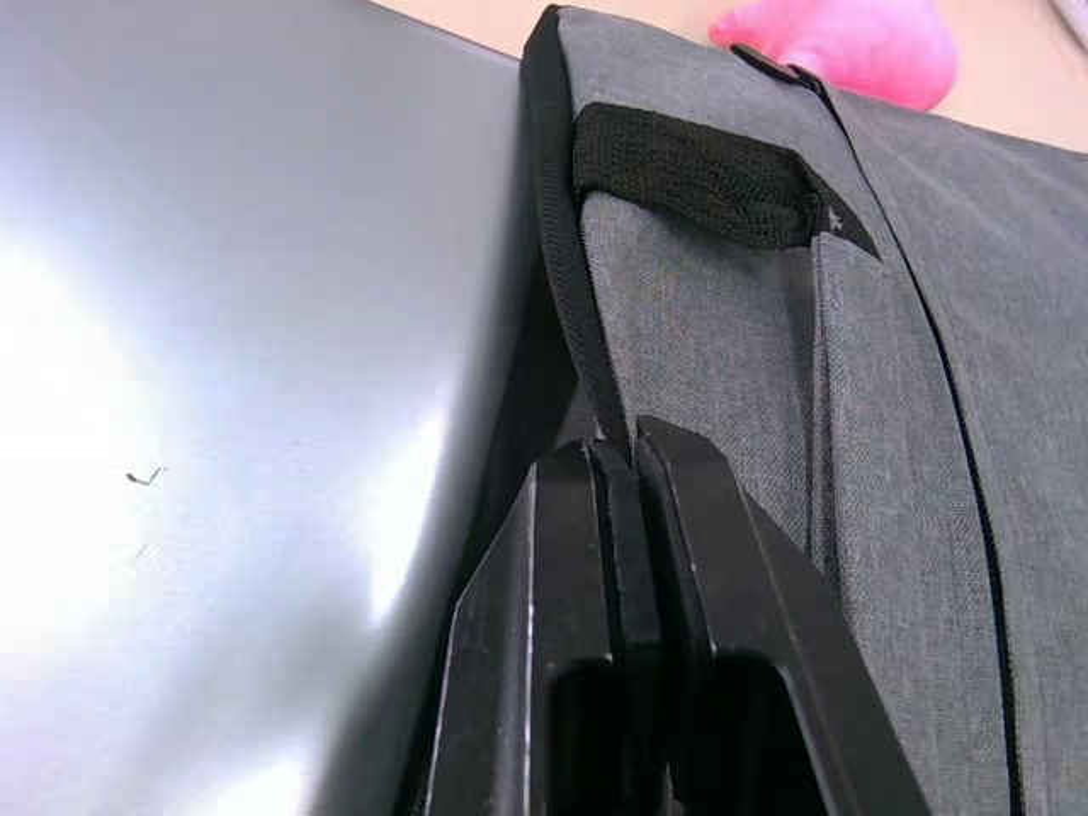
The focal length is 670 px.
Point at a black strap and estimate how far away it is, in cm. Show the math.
Position in the image: (697, 172)
Edge pixels: (575, 142), (818, 212)
Apparent span = sqrt((818 - 575)^2 + (212 - 142)^2) = 253 px
True span ≈ 5.0 cm
Depth = focal length * true span / apparent span = 670 * 5.0 / 253 = 13.2 cm
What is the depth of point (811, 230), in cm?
13.0
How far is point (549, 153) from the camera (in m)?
0.13
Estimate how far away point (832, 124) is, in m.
0.17
